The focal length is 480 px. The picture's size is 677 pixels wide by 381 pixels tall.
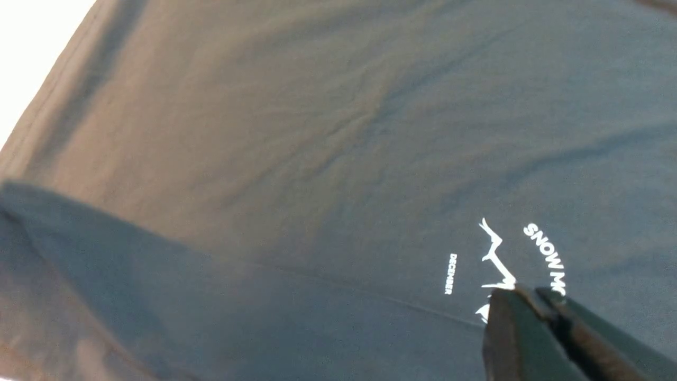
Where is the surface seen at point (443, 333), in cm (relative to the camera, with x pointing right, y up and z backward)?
(6.2, -8.8, -31.5)

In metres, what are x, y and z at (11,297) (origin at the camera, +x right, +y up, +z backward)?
(-0.269, -0.078, -0.383)

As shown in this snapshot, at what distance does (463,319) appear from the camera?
31.8 centimetres

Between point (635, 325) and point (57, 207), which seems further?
point (57, 207)

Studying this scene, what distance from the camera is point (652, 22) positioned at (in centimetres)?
39.7

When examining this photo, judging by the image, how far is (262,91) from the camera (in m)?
0.432

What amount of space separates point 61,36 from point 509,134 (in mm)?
485

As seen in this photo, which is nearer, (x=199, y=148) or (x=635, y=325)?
(x=635, y=325)

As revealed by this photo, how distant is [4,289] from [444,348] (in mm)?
349

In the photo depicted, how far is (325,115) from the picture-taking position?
16.08 inches

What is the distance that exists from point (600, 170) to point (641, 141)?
0.129 ft

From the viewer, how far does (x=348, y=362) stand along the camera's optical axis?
317 mm

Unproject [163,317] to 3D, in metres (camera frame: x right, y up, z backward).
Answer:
(-0.136, -0.087, -0.354)

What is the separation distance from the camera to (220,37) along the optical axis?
0.469 m

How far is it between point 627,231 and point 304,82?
0.917 ft

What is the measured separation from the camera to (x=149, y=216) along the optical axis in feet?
1.302

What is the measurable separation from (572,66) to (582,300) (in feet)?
0.631

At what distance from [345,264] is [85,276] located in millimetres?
208

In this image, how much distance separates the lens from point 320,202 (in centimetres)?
37.4

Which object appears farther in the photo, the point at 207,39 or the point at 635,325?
the point at 207,39

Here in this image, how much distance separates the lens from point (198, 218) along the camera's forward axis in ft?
1.269
